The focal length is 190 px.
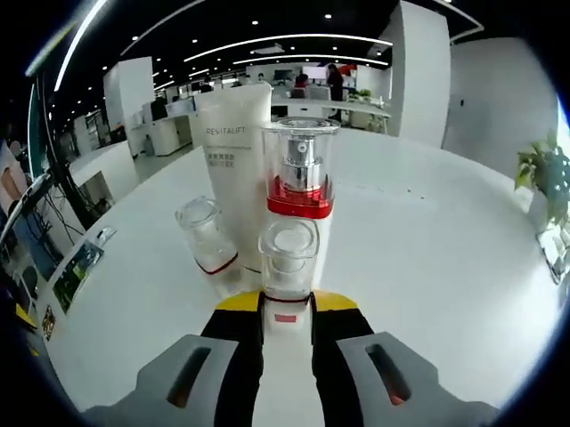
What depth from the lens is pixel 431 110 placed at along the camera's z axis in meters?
1.59

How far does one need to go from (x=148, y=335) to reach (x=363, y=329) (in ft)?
0.70

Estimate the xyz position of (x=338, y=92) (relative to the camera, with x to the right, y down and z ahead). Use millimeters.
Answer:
(1070, -2411, 3209)

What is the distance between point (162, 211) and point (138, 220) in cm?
5.9

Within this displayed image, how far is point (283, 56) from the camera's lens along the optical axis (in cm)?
423.8

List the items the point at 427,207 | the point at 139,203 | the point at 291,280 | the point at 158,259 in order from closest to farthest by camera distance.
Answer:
1. the point at 291,280
2. the point at 158,259
3. the point at 427,207
4. the point at 139,203

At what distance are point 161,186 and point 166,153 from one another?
3359 mm

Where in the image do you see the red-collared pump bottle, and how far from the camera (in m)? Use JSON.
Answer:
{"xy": [300, 191], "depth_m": 0.096}

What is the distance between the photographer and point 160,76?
3512mm

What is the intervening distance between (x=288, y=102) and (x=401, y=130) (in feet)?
4.92

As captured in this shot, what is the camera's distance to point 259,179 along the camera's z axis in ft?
0.37

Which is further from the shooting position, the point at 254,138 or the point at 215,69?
the point at 215,69

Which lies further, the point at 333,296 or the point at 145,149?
the point at 145,149

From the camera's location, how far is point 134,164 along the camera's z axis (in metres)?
2.90

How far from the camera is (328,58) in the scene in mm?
4096

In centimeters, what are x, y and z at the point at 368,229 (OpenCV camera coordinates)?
(12.2, 2.9, 26.3)

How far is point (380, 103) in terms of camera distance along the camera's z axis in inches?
148.24

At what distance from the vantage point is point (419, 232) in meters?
0.25
